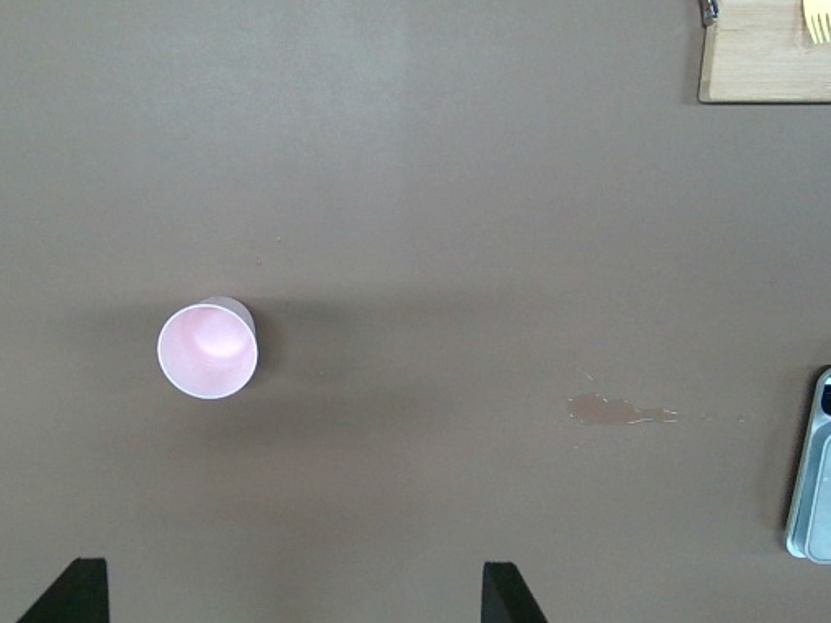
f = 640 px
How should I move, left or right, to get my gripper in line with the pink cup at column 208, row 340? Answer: left
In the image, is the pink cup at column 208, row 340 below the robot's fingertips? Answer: no
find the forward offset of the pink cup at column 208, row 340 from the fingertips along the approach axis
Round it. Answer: about 40 cm
